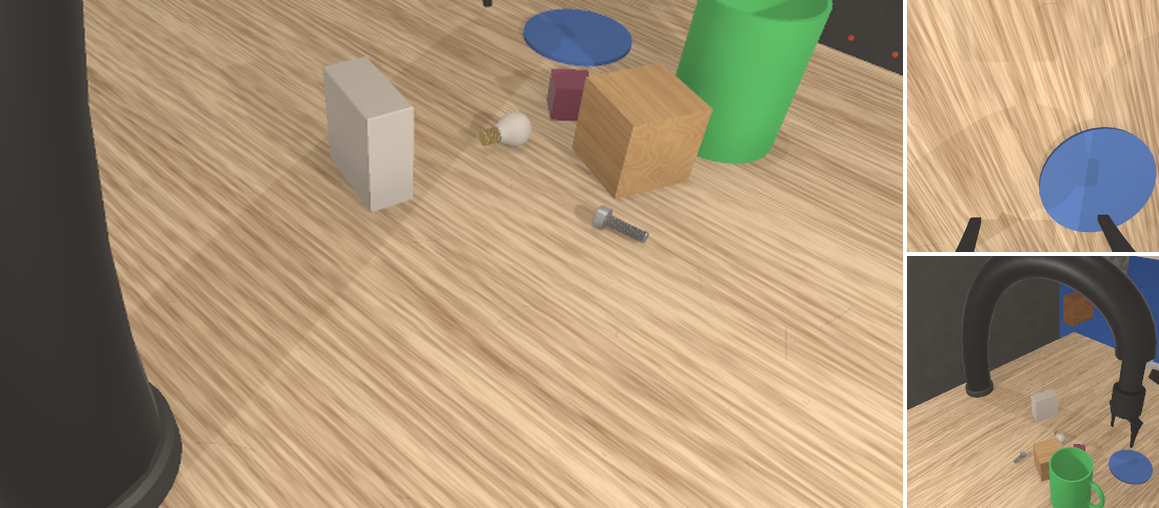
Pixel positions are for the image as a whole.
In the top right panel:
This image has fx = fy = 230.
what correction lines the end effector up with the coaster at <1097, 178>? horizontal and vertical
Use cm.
right: 5.1 centimetres and up: 0.4 centimetres

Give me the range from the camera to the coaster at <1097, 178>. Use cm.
around 18.5 centimetres

